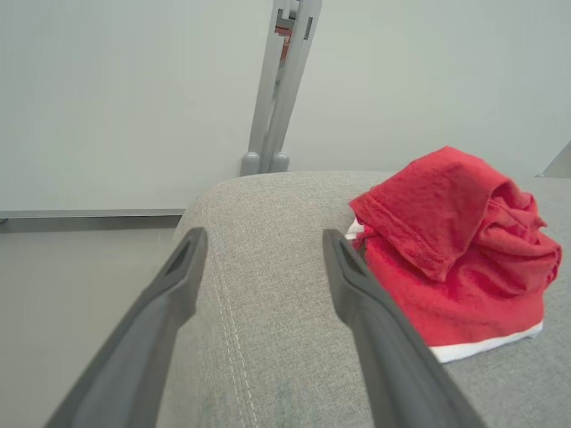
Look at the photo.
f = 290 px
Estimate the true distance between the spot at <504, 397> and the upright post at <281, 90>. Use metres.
approximately 0.535 m
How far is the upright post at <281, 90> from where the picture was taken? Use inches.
approximately 22.2 in
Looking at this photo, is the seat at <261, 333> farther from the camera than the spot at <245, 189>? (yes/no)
no
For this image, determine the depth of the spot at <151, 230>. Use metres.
approximately 0.690 m
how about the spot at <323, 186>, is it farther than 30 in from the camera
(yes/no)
no
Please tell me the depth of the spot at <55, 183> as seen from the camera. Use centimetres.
approximately 52.5 cm
